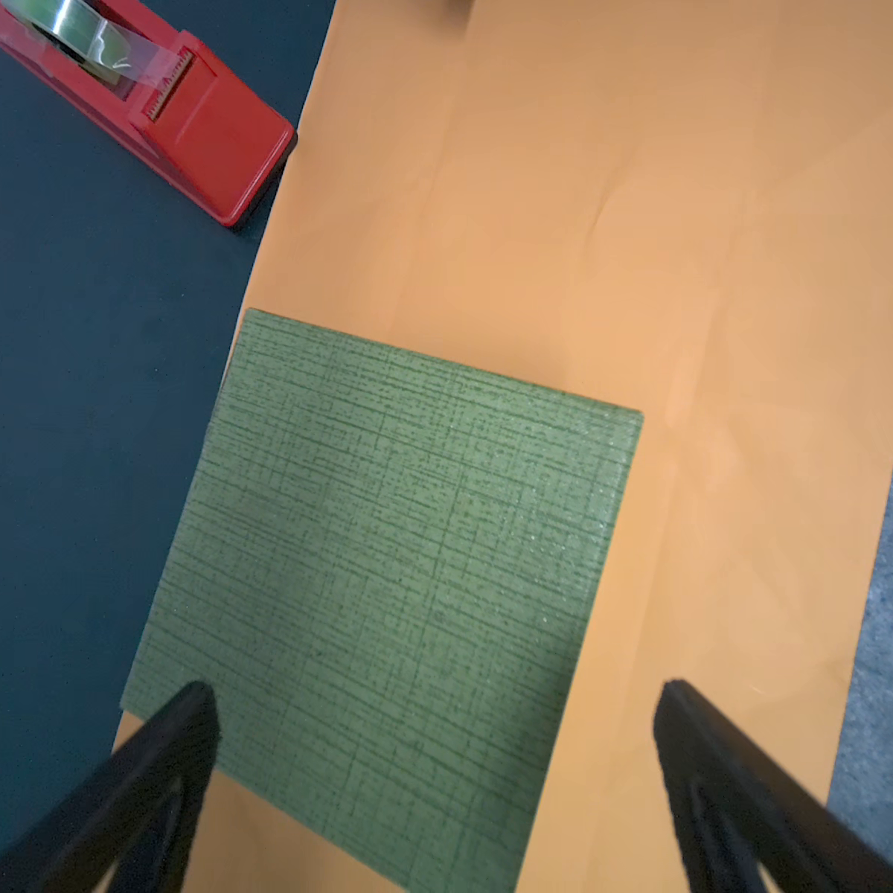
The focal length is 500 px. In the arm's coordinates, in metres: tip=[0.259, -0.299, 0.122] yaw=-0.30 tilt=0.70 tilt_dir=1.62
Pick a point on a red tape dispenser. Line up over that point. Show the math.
Red tape dispenser: at (138, 72)
Spot straight below the gripper: (478, 670)
Gap right in the picture ≈ -0.151 m
Gap up in the picture ≈ 0.222 m
Picture right, in the arm's axes = (cos(yaw), sin(yaw)) = (cos(-0.30), sin(-0.30)) = (0.955, -0.296)
Picture up, in the arm's axes = (-sin(yaw), cos(yaw)) = (0.296, 0.955)
Move = gap right × picture right + gap up × picture up = -0.151 × (0.955, -0.296) + 0.222 × (0.296, 0.955) = (-0.078, 0.257) m
Target = tip + move = (0.259, -0.299) + (-0.078, 0.257) = (0.181, -0.042) m
Length of the move = √((-0.078)² + 0.257²) = 0.269 m
Lined up already (within 0.02 m)? 0.269 ≥ 0.02, so no
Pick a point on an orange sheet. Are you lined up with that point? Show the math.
Orange sheet: at (623, 199)
Spot straight below the gripper: (478, 670)
Gap right in the picture ≈ 0.052 m
Gap up in the picture ≈ 0.161 m
Picture right, in the arm's axes = (cos(yaw), sin(yaw)) = (cos(-0.30), sin(-0.30)) = (0.955, -0.296)
Picture up, in the arm's axes = (-sin(yaw), cos(yaw)) = (0.296, 0.955)
Move = gap right × picture right + gap up × picture up = 0.052 × (0.955, -0.296) + 0.161 × (0.296, 0.955) = (0.097, 0.138) m
Target = tip + move = (0.259, -0.299) + (0.097, 0.138) = (0.356, -0.161) m
Length of the move = √(0.097² + 0.138²) = 0.169 m
Lined up (within 0.02 m)? 0.169 ≥ 0.02, so no
